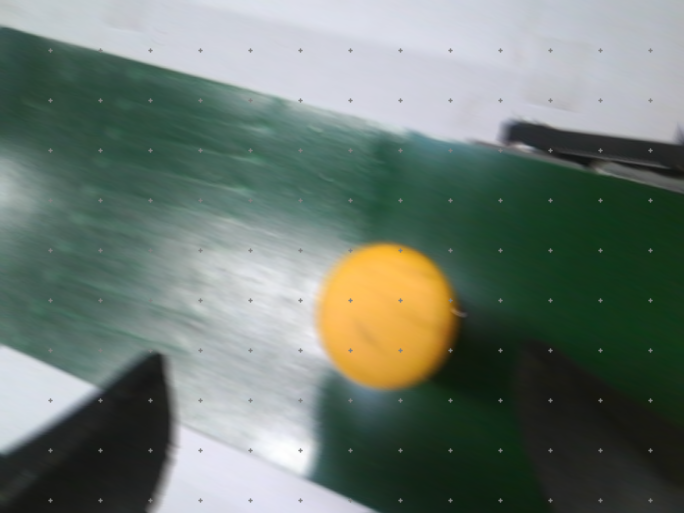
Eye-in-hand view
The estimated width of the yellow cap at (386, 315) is 4cm.
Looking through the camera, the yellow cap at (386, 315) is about 15cm away.
